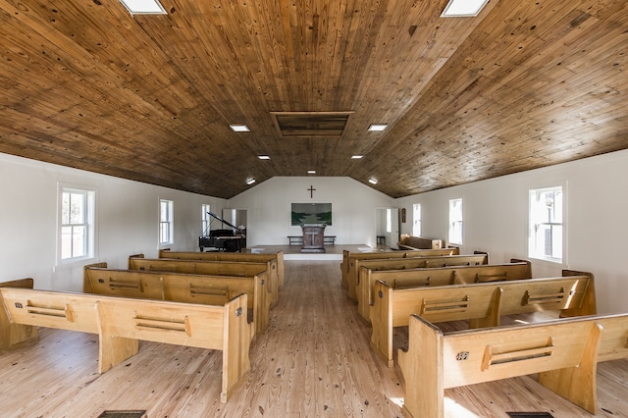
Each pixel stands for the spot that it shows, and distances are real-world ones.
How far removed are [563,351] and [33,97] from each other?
508cm

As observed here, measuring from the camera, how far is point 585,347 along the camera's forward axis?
213 cm

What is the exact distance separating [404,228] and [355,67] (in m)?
9.21

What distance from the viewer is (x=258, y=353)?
3.14m

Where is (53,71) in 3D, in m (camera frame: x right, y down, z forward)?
(-2.36, -1.25, 2.65)

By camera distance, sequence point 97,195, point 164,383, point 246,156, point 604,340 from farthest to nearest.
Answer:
point 246,156, point 97,195, point 164,383, point 604,340

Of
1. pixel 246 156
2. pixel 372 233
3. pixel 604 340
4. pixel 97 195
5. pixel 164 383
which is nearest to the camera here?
pixel 604 340

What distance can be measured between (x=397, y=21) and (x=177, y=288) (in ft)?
12.0

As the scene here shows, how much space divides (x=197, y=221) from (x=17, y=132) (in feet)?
21.5

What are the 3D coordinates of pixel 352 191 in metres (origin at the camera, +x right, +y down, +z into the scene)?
(1.66, -0.74, 12.54)

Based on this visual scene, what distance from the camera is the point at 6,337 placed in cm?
311

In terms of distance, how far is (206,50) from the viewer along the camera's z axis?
2.72 m

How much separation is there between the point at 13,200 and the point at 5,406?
2.67 metres

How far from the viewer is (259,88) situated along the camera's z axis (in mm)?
3572

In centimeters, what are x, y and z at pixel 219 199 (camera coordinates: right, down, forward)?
(-382, -38, 1179)

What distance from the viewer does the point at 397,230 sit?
480 inches

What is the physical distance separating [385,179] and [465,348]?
834 cm

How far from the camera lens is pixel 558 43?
7.79 feet

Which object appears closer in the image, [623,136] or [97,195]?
[623,136]

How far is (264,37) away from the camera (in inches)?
100.0

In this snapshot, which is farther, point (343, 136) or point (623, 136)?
point (343, 136)

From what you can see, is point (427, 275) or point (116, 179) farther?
point (116, 179)

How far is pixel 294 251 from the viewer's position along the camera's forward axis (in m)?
10.5
